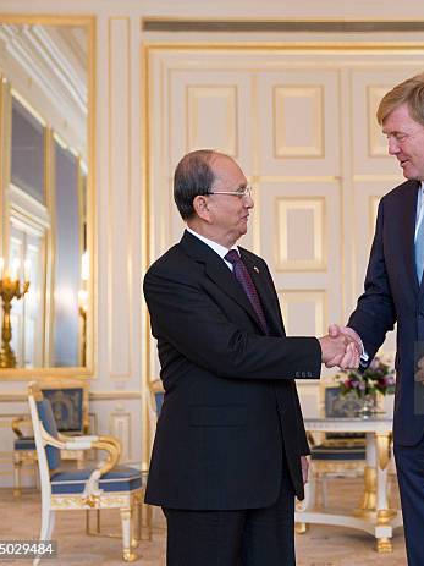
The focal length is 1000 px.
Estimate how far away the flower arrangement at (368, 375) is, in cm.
572.3
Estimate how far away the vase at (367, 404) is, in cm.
577.0
